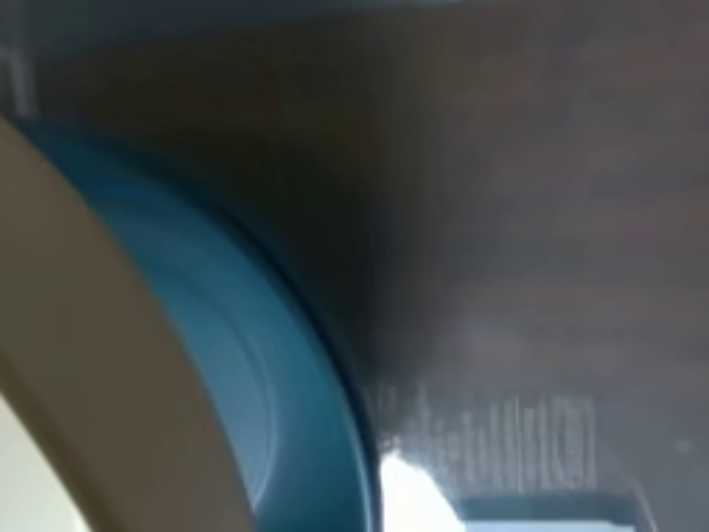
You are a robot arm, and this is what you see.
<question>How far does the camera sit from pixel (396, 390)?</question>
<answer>Approximately 10.1 inches.</answer>
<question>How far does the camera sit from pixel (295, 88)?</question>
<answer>Approximately 9.8 inches.</answer>
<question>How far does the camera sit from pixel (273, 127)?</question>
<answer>Approximately 9.9 inches.</answer>
